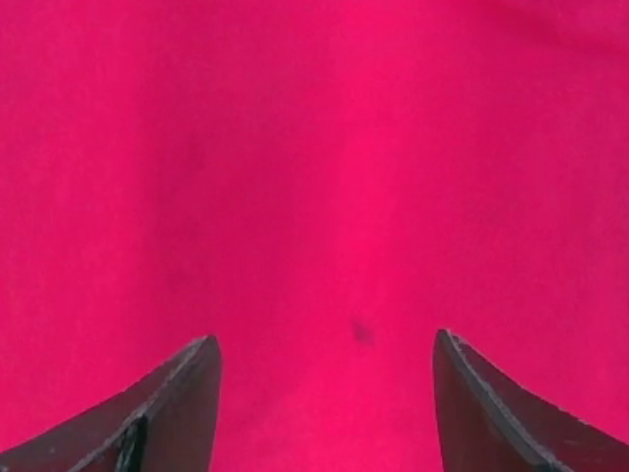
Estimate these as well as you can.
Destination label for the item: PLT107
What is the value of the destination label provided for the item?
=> PLT107
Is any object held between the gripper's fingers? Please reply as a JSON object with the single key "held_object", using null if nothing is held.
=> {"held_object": null}
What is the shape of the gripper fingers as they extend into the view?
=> Tapered, narrowing towards the tips
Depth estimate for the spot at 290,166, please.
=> 0.437 m
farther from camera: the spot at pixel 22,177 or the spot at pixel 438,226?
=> The spot at pixel 438,226
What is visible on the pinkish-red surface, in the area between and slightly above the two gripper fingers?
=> A small dark spot
